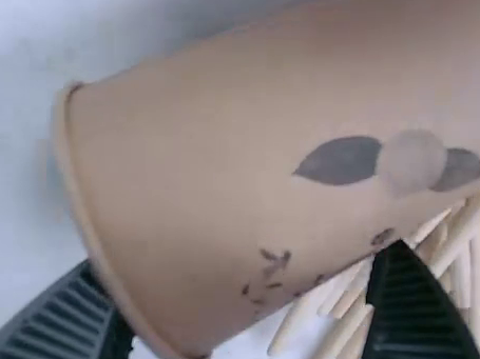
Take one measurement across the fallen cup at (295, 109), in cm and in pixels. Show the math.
Actual span ≈ 5.6 cm
Edge pixels: (261, 20), (354, 263)
Span in pixels = √((354 - 261)² + (263 - 20)²) = 260 px
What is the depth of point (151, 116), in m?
0.09
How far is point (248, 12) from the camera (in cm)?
14.5
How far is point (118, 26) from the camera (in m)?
0.15
